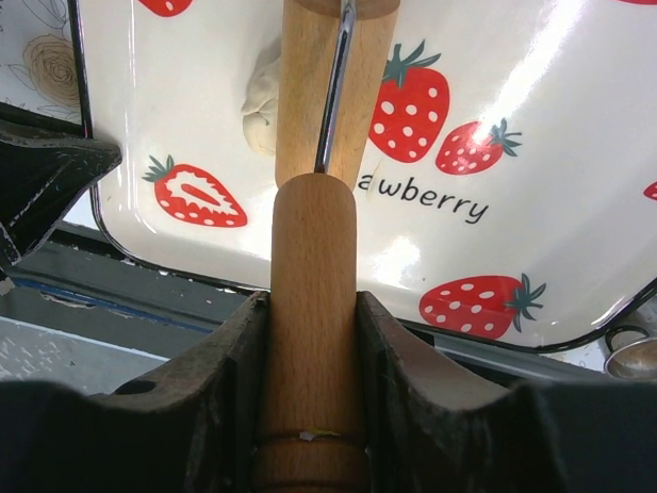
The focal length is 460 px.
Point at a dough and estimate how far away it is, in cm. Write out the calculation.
Pixel: (261, 104)
Edges: (257, 152), (262, 68)
Size in the image = √((262 - 257)² + (152 - 68)²) = 84 px
Real size ≈ 4.4 cm
Depth = focal length · real size / size in the image = 460 · 4.4 / 84 = 24.1 cm
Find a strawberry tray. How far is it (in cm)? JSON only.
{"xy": [559, 174], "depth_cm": 25.2}
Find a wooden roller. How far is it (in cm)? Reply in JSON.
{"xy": [311, 16], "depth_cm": 15.5}
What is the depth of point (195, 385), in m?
0.074
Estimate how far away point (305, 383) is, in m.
0.115
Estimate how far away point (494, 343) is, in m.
0.351
